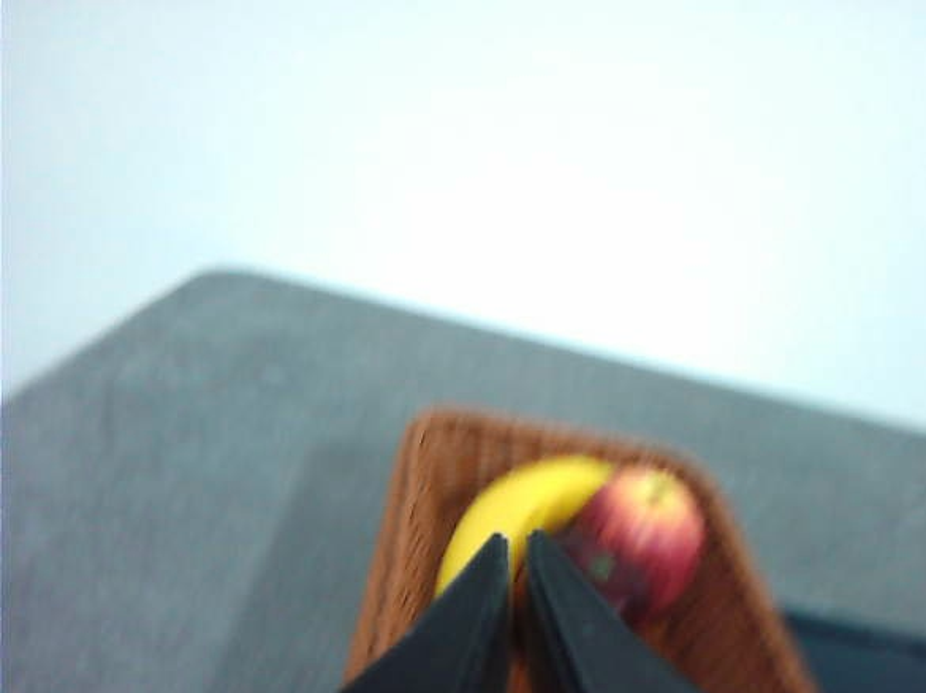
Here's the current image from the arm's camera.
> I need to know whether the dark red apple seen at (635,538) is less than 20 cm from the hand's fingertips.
No
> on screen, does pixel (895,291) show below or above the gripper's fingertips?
Above
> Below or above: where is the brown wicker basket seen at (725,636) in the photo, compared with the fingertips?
Below
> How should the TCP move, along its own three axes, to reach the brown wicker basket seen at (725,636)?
Right by 10.0 cm, then down by 17.0 cm, then forward by 18.1 cm
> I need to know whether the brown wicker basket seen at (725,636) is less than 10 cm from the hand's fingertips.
No
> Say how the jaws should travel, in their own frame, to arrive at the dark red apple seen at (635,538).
Right by 5.8 cm, then down by 13.1 cm, then forward by 20.6 cm
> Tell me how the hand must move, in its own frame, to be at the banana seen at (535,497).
Right by 0.9 cm, then down by 13.0 cm, then forward by 24.5 cm
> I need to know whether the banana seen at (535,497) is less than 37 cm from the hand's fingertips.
Yes
